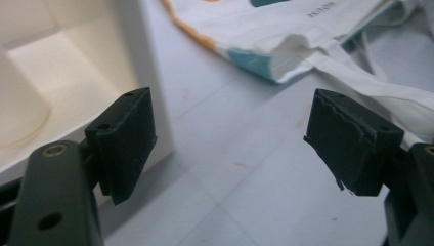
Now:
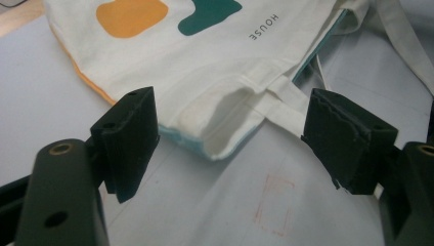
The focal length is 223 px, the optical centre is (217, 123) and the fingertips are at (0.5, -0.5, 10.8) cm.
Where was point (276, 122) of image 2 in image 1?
[323, 70]
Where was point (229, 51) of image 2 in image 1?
[290, 21]
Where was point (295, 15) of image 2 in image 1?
[349, 4]
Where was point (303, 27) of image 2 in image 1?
[355, 9]
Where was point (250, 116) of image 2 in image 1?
[301, 64]
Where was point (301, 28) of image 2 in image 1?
[353, 10]
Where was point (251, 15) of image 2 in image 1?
[311, 1]
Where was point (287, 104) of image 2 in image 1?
[333, 58]
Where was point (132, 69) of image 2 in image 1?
[213, 20]
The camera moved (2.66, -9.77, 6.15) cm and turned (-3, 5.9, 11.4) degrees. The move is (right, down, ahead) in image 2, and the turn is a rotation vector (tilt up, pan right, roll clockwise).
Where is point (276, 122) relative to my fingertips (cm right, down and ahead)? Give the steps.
In image 1: (323, 70)
Lens distortion: small
Corrected for the turn = (323, 70) rotated by (3, -5.9, -11.4) degrees = (284, 43)
Shift in y = 43 − 122 = -79 px
Pixels from centre = 43 − 123 = -80 px
Depth = (focal length × move down − pixels from centre × move ahead) ÷ shift = (223 × (-9.77) − (-80) × 6.15) ÷ (-79) = (-2178.71 − (-492)) ÷ (-79) = -1686.71 ÷ (-79) = 21.4 cm
Right of the camera = (x − centre x) × depth ÷ focal length = (276 − 217) × 21.4 ÷ 223 = 5.7 cm
Down from the camera = (y − centre y) × depth ÷ focal length = (122 − 123) × 21.4 ÷ 223 = -0.1 cm
From the fingertips = (right, down, depth) − fingertips = (5.7, -0.1, 21.4) − (0.5, -0.5, 10.8) = (5.2, 0.4, 10.6) cm
If I closed now, would that point be between the fingertips? no
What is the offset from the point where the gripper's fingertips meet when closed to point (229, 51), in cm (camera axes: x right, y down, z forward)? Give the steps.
In image 1: (290, 21)
Lens distortion: small
Corrected for the turn = (290, 21) rotated by (3, -5.9, -11.4) degrees = (245, -1)
Shift in y = -1 − 51 = -52 px
Pixels from centre = -1 − 123 = -124 px
Depth = (focal length × move down − pixels from centre × move ahead) ÷ shift = (223 × (-9.77) − (-124) × 6.15) ÷ (-52) = (-2178.71 − (-762.6)) ÷ (-52) = -1416.11 ÷ (-52) = 27.2 cm
Right of the camera = (x − centre x) × depth ÷ focal length = (229 − 217) × 27.2 ÷ 223 = 1.5 cm
Down from the camera = (y − centre y) × depth ÷ focal length = (51 − 123) × 27.2 ÷ 223 = -8.8 cm
From the fingertips = (right, down, depth) − fingertips = (1.5, -8.8, 27.2) − (0.5, -0.5, 10.8) = (1.0, -8.3, 16.4) cm
If I closed now, would that point be between the fingertips? no
